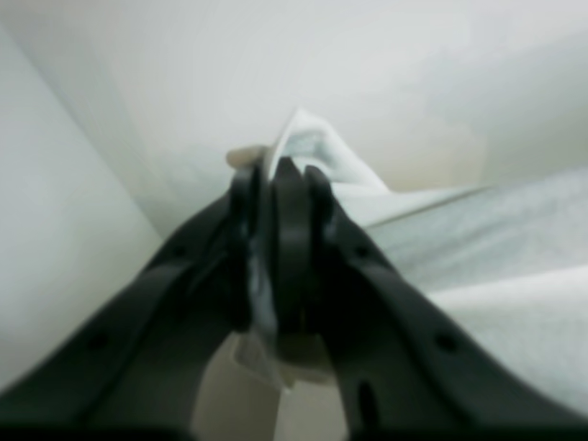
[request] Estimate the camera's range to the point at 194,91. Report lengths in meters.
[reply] 0.582 m.
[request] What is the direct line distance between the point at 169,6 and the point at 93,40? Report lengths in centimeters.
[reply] 13.2 cm.
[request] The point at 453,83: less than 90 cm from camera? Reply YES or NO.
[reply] YES.
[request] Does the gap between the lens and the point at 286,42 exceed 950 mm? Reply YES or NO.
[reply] NO.
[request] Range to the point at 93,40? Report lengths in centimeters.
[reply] 54.7 cm.
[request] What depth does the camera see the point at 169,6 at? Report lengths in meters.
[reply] 0.509 m.
